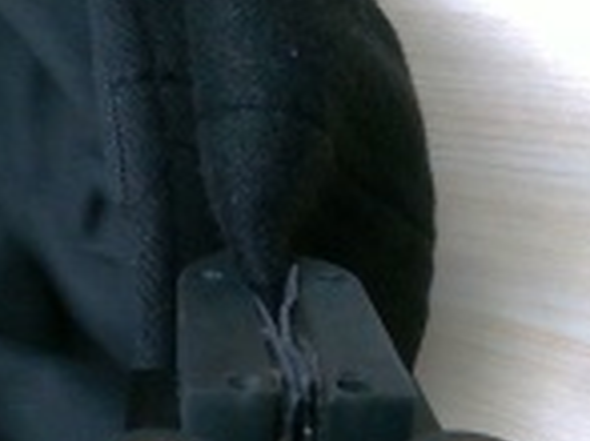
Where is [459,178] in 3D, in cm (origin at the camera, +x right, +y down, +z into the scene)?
(3.5, -0.9, 20.1)

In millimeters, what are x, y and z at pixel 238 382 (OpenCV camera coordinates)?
(-5, 15, 81)

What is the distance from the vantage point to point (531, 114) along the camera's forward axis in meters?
0.20

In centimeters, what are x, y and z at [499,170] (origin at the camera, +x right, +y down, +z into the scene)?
(4.3, -1.1, 19.7)

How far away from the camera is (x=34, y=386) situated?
18.2cm

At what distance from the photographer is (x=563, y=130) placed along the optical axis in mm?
192

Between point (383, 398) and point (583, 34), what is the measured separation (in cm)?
13.5

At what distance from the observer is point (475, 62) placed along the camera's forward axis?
20.1 cm

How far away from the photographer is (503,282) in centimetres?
19.5

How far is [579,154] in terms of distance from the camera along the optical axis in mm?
190

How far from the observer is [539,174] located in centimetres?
19.4

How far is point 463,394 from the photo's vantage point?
0.20m

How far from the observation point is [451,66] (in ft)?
0.67
